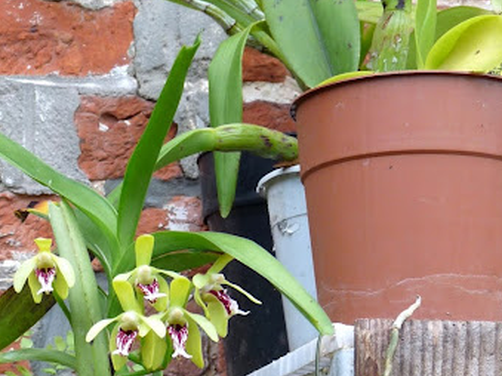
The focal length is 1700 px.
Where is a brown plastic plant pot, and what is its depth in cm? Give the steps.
Position in the image: (418, 193)
Opposite edges: (403, 308), (430, 71)
Size in the image = sqrt((430 - 403)**2 + (308 - 71)**2) = 239 px
True size ~ 17.6 cm
Depth = focal length * true size / size in the image = 1700 * 17.6 / 239 = 125.2 cm
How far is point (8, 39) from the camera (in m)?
1.725
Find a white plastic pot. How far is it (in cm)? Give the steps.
Position in the image: (290, 243)
Opposite edges: (282, 169), (304, 344)
Size in the image = sqrt((304 - 282)**2 + (344 - 169)**2) = 176 px
True size ~ 15.6 cm
Depth = focal length * true size / size in the image = 1700 * 15.6 / 176 = 150.7 cm
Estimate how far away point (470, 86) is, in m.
1.248
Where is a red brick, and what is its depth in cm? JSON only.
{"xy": [28, 34], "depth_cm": 172.9}
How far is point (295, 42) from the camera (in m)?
1.392
